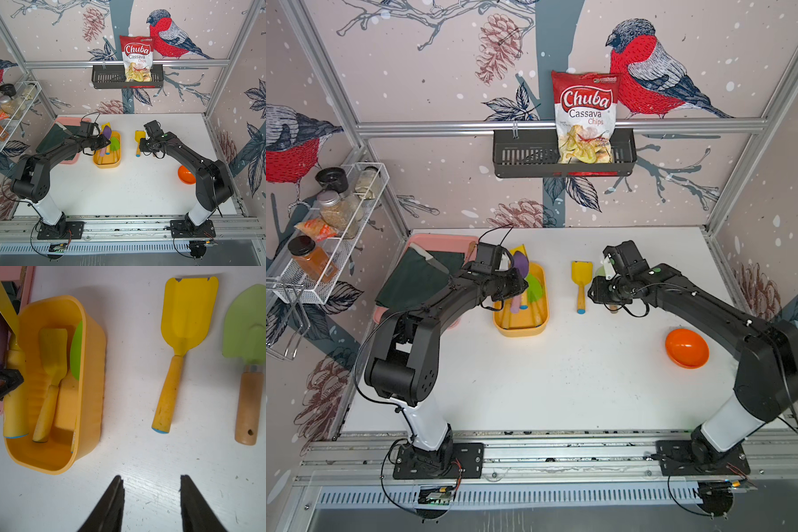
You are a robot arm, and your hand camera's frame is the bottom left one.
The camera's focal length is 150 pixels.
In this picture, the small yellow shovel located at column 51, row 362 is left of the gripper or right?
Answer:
left
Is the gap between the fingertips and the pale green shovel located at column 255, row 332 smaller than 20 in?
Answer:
Yes
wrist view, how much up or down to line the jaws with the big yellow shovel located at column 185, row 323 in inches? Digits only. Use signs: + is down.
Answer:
-3.2
